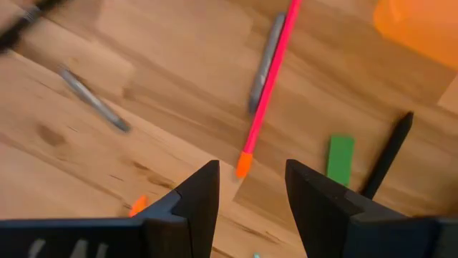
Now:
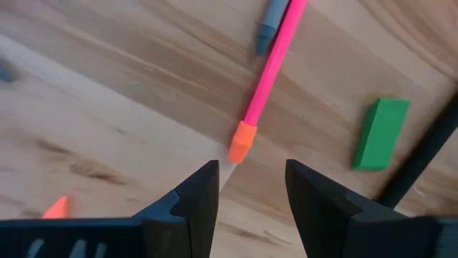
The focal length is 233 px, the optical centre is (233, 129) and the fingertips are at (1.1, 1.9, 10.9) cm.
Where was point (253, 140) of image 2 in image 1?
[251, 163]
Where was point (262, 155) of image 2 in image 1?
[258, 174]
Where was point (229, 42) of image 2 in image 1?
[232, 106]
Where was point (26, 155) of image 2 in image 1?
[127, 170]
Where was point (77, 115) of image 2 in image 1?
[155, 148]
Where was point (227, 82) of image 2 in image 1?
[233, 129]
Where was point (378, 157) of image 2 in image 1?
[340, 177]
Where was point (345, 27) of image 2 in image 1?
[302, 93]
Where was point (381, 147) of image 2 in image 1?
[339, 169]
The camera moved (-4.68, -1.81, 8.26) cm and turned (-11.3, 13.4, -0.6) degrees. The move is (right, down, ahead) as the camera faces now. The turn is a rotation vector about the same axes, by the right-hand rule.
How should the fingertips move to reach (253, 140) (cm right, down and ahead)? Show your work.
Same point in image 1: (251, 163)
Lens distortion: small
With the camera's turn undone = (251, 163) rotated by (11.3, -13.4, 0.6) degrees = (196, 117)
Shift in x = 196 - 253 = -57 px
Pixels from centre = 196 - 233 = -37 px
Depth = (focal length × move right - pixels from centre × move ahead) / shift = (233 × (-4.68) - (-37) × 8.26) / (-57) = (-1090.44 - (-305.62)) / (-57) = -784.82 / (-57) = 13.8 cm
Right of the camera = (x - centre x) × depth / focal length = (253 - 233) × 13.8 / 233 = 1.2 cm
Down from the camera = (y - centre y) × depth / focal length = (140 - 129) × 13.8 / 233 = 0.7 cm
From the fingertips = (right, down, depth) - fingertips = (1.2, 0.7, 13.8) - (1.1, 1.9, 10.9) = (0.1, -1.2, 2.9) cm
Between the fingers? no
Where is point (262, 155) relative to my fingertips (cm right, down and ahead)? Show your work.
Same point in image 1: (258, 174)
Lens distortion: small
With the camera's turn undone = (258, 174) rotated by (11.3, -13.4, 0.6) degrees = (203, 127)
Shift in x = 203 - 262 = -59 px
Pixels from centre = 203 - 233 = -30 px
Depth = (focal length × move right - pixels from centre × move ahead) / shift = (233 × (-4.68) - (-30) × 8.26) / (-59) = (-1090.44 - (-247.8)) / (-59) = -842.64 / (-59) = 14.3 cm
Right of the camera = (x - centre x) × depth / focal length = (262 - 233) × 14.3 / 233 = 1.8 cm
Down from the camera = (y - centre y) × depth / focal length = (155 - 129) × 14.3 / 233 = 1.6 cm
From the fingertips = (right, down, depth) - fingertips = (1.8, 1.6, 14.3) - (1.1, 1.9, 10.9) = (0.7, -0.3, 3.4) cm
Between the fingers? no
